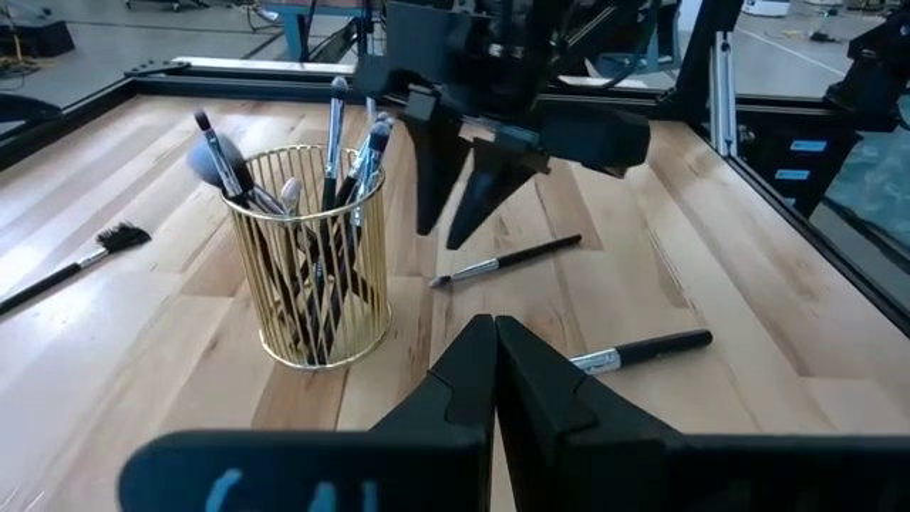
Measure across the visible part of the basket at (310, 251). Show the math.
True size ≈ 12.5 cm
Opposite edges: (301, 145), (312, 368)
Size in the image = sqrt((312 - 301)^2 + (368 - 145)^2) = 223 px
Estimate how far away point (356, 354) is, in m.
0.265
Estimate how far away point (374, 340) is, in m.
0.274
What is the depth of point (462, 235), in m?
0.298
